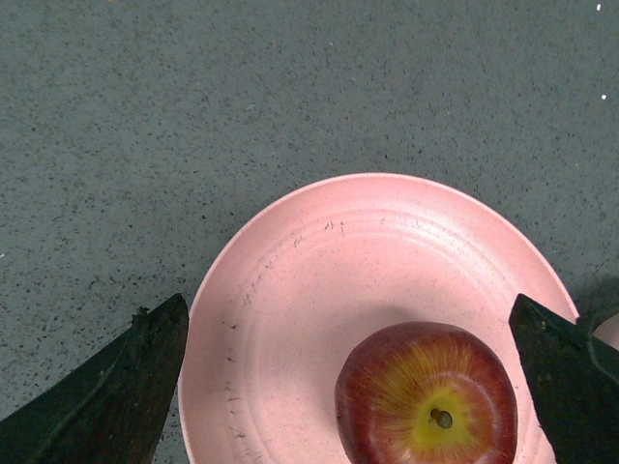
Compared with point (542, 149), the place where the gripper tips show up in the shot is lower.
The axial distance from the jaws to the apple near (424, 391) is 0.023 m.
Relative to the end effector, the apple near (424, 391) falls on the right.
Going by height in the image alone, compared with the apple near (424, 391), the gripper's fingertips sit higher.
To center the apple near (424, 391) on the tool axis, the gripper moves 0.036 m right and 0.063 m down.
